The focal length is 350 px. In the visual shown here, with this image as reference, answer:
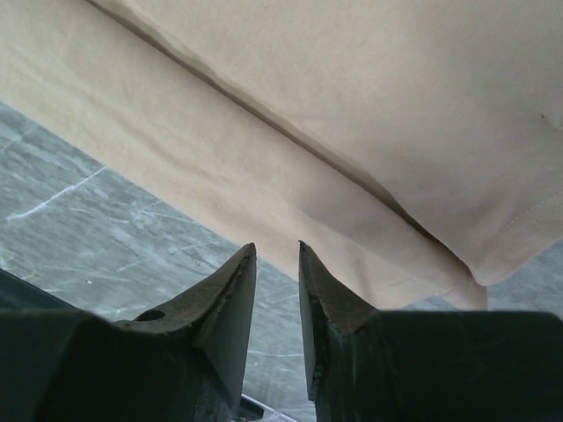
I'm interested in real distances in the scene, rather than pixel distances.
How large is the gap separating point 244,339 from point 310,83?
0.105 metres

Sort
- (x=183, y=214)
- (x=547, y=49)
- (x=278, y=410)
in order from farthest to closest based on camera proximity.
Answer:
(x=278, y=410) > (x=183, y=214) > (x=547, y=49)

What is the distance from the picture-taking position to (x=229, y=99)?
0.524ft

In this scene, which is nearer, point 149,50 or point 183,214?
point 149,50

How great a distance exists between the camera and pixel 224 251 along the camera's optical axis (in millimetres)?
239

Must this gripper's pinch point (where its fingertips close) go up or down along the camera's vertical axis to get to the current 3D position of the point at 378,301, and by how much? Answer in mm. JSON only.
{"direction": "down", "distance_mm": 44}

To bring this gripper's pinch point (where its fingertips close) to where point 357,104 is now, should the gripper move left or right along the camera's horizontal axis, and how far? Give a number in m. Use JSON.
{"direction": "right", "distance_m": 0.035}

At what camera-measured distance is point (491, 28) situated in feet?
0.387

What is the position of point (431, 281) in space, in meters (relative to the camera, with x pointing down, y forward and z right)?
(0.041, 0.196, 0.081)

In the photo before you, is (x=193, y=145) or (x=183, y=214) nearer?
(x=193, y=145)

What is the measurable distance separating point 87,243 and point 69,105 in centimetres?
13.0

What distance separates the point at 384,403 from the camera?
0.104 ft

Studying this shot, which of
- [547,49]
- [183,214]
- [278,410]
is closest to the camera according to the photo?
[547,49]

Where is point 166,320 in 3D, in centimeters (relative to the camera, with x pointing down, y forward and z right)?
(2.3, 7.1, -2.5)

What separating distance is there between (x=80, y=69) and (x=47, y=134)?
6.0 cm

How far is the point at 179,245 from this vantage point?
246 millimetres

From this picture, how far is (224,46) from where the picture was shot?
14.3 centimetres

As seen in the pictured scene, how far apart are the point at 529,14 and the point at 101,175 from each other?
0.225 meters

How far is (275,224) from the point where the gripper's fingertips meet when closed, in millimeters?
59

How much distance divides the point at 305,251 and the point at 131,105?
116 millimetres

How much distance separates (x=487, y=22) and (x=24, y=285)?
44.0 cm

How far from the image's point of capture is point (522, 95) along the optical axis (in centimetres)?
13.0

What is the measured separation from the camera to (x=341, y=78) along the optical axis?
5.55 inches

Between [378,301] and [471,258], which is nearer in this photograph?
[471,258]

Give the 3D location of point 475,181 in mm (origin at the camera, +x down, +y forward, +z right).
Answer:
(-13, 159, 86)

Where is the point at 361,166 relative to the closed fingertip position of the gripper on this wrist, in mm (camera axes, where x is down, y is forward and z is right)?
(-39, 18, 41)

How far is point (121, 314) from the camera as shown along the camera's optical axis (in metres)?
0.348
